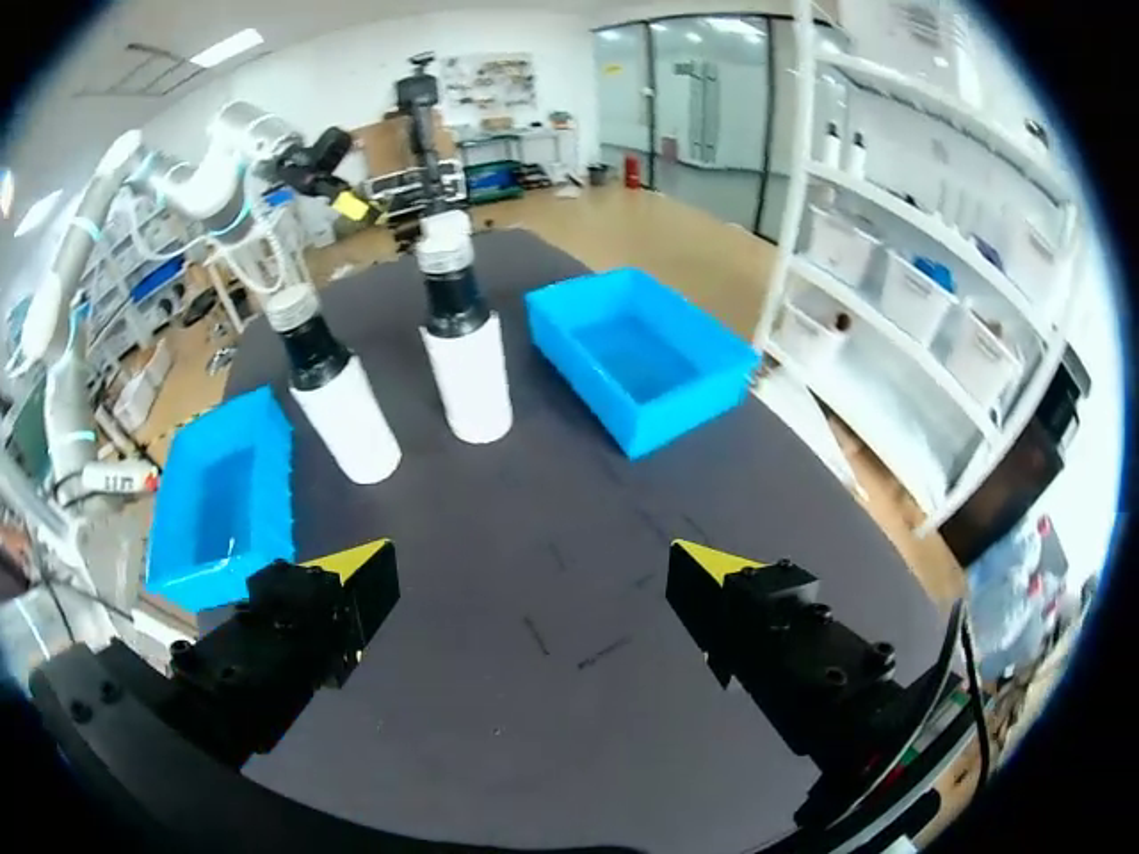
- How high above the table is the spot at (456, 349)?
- 11.8 cm
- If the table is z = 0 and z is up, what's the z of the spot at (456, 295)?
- 15.9 cm
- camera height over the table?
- 29.4 cm
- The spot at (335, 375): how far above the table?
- 13.2 cm
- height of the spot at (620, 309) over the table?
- 1.6 cm
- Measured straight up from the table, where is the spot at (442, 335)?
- 12.9 cm
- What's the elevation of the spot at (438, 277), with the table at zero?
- 17.5 cm
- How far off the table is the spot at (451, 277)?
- 17.4 cm
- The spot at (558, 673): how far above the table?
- 0.0 cm
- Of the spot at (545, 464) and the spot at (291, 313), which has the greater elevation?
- the spot at (291, 313)
